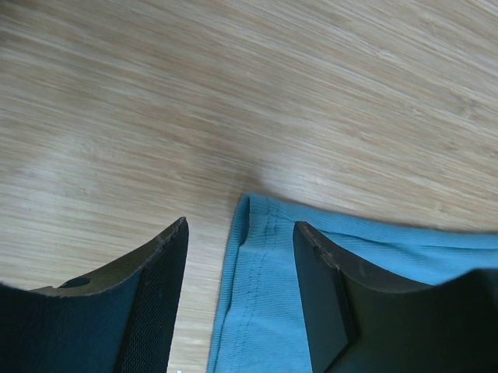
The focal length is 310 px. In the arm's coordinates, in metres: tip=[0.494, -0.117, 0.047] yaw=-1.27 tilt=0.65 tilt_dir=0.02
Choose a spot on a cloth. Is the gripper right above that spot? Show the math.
Cloth: at (260, 332)
Going straight down, the gripper lands at: (232, 206)
Error right in the image ~ 0.019 m
Error up in the image ~ -0.094 m
Image right, in the arm's axes = (cos(yaw), sin(yaw)) = (cos(-1.27), sin(-1.27)) = (0.296, -0.955)
Image up, in the arm's axes = (-sin(yaw), cos(yaw)) = (0.955, 0.296)
Move = error right * image right + error up * image up = 0.019 * (0.296, -0.955) + (-0.094) * (0.955, 0.296) = (-0.084, -0.046) m
Goal = tip + move = (0.494, -0.117) + (-0.084, -0.046) = (0.410, -0.163) m
Distance to move = sqrt((-0.084)**2 + (-0.046)**2) = 0.096 m
Lined up (within 0.02 m)? 0.096 >= 0.02, so no
